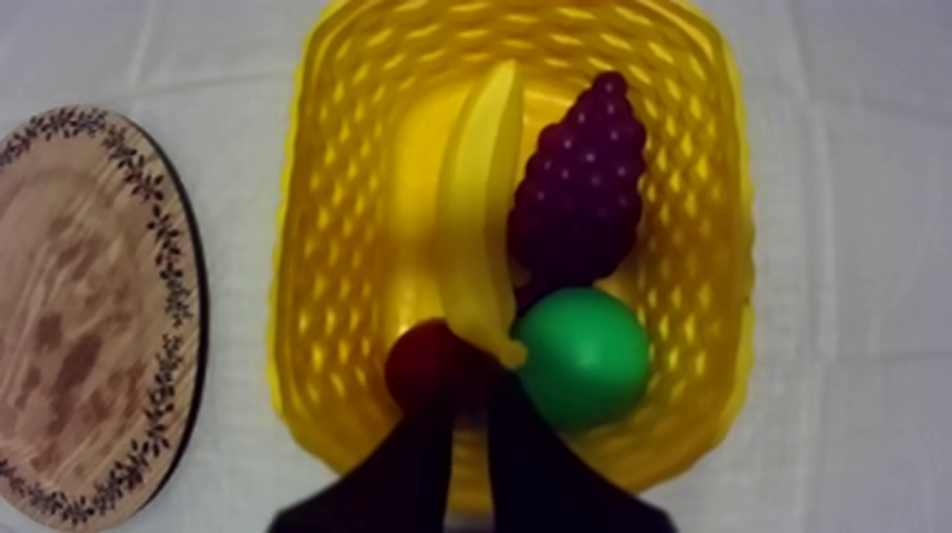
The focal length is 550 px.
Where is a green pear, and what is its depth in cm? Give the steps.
Pixel: (581, 355)
Opposite edges: (562, 291), (606, 423)
Size in the image = √((606 - 562)² + (423 - 291)²) = 139 px
True size ≈ 6.3 cm
Distance from the camera = focal length · true size / size in the image = 550 · 6.3 / 139 = 24.9 cm
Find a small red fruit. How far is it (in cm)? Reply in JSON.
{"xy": [424, 362], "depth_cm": 25.9}
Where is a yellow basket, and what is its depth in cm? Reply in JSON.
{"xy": [305, 213], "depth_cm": 21.4}
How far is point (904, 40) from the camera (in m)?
0.316
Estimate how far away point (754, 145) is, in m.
0.307
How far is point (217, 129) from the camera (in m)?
0.315
